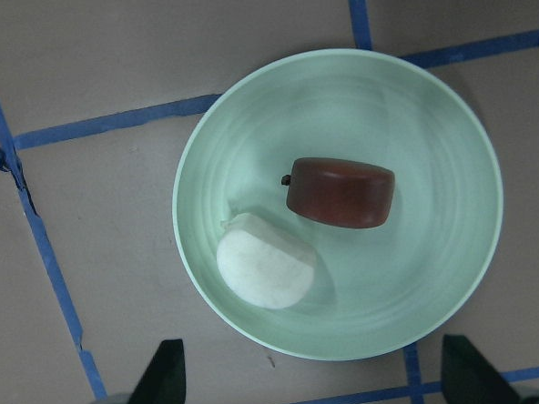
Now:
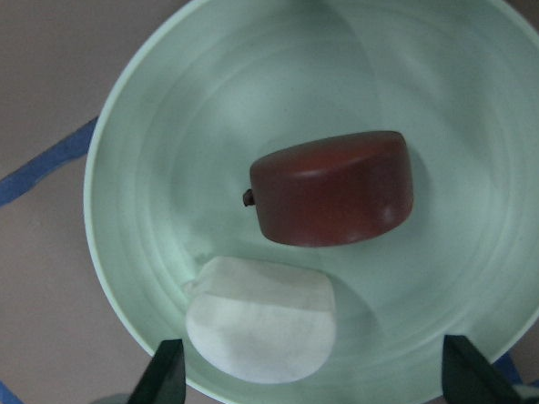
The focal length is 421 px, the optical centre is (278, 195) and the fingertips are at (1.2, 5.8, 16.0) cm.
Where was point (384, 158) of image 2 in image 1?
[380, 182]
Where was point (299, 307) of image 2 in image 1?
[296, 258]
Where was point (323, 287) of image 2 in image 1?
[312, 254]
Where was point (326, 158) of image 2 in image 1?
[344, 170]
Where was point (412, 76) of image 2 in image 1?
[412, 141]
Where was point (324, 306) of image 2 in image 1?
[311, 263]
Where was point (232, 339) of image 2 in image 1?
[245, 264]
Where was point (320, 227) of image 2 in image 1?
[329, 209]
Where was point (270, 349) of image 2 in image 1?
[267, 279]
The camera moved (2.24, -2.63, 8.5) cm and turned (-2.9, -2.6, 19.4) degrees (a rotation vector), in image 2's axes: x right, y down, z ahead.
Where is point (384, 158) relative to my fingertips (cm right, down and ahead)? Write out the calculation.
In image 1: (380, 182)
Lens distortion: small
Corrected for the turn = (380, 182) rotated by (2.9, 2.6, -19.4) degrees = (387, 124)
Shift in y = 124 − 158 = -34 px
Pixels from centre = 124 − 195 = -71 px
Depth = (focal length × move down − pixels from centre × move ahead) / shift = (421 × (-2.63) − (-71) × 8.5) / (-34) = (-1107.23 − (-603.5)) / (-34) = -503.73 / (-34) = 14.8 cm
Right of the camera = (x − centre x) × depth / focal length = (384 − 278) × 14.8 / 421 = 3.7 cm
Down from the camera = (y − centre y) × depth / focal length = (158 − 195) × 14.8 / 421 = -1.3 cm
From the fingertips = (right, down, depth) − fingertips = (3.7, -1.3, 14.8) − (1.2, 5.8, 16.0) = (2.5, -7.1, -1.2) cm
If I closed now, would that point be between the fingertips? no
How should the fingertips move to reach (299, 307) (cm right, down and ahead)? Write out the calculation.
In image 1: (296, 258)
Lens distortion: small
Corrected for the turn = (296, 258) rotated by (2.9, 2.6, -19.4) degrees = (331, 224)
Shift in y = 224 − 307 = -83 px
Pixels from centre = 224 − 195 = 29 px
Depth = (focal length × move down − pixels from centre × move ahead) / shift = (421 × (-2.63) − 29 × 8.5) / (-83) = (-1107.23 − 246.5) / (-83) = -1353.73 / (-83) = 16.3 cm
Right of the camera = (x − centre x) × depth / focal length = (299 − 278) × 16.3 / 421 = 0.8 cm
Down from the camera = (y − centre y) × depth / focal length = (307 − 195) × 16.3 / 421 = 4.3 cm
From the fingertips = (right, down, depth) − fingertips = (0.8, 4.3, 16.3) − (1.2, 5.8, 16.0) = (-0.4, -1.5, 0.3) cm
If I closed now, would that point be between the fingertips? maybe
